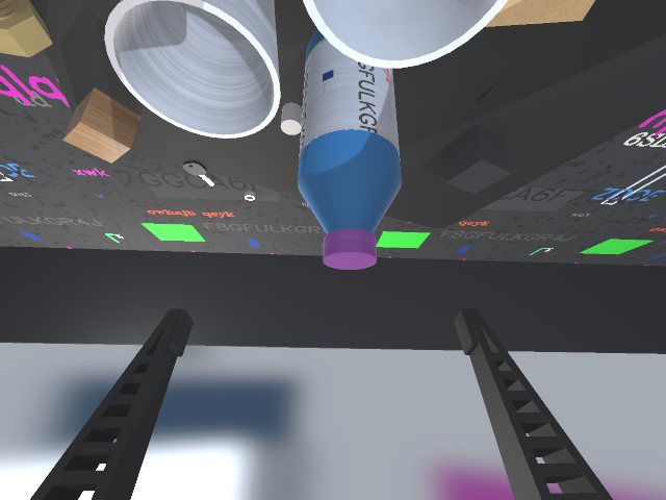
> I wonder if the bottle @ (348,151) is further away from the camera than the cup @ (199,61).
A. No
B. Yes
A
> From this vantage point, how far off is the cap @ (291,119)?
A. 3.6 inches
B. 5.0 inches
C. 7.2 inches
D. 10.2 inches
D
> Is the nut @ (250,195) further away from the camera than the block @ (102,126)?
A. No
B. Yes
B
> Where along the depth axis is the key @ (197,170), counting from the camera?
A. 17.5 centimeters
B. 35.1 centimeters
B
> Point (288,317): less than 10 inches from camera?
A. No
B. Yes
A
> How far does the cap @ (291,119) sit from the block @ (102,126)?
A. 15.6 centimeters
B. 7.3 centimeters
A
